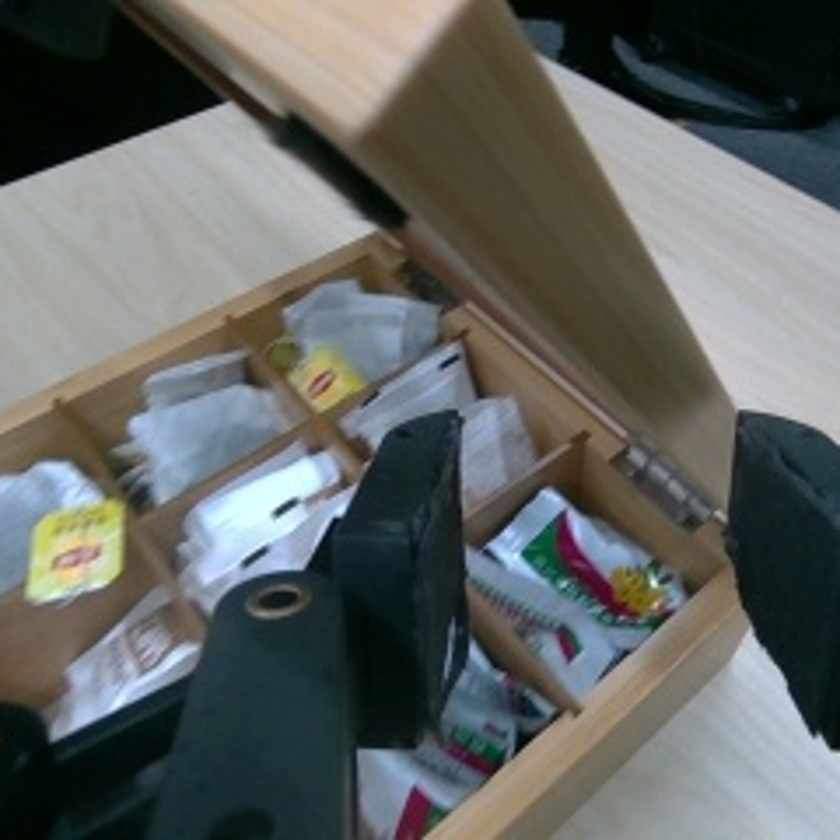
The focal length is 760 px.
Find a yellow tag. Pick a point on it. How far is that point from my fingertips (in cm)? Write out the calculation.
Where the fingertips would meet: at (590, 463), depth ~ 11.2 cm
Yellow tag: at (75, 568), depth ~ 23.7 cm
Ahead = object depth - fingertip depth = 23.7 - 11.2 = 12.5 cm
Right of the fingertips ~ -15.1 cm
Down from the fingertips ~ 4.0 cm
Distance = sqrt(ahead**2 + right**2 + down**2) = sqrt(12.5**2 + (-15.1)**2 + 4.0**2) = 20.0 cm
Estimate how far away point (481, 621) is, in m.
0.230
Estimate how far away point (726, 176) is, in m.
0.511
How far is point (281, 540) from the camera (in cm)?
25.3
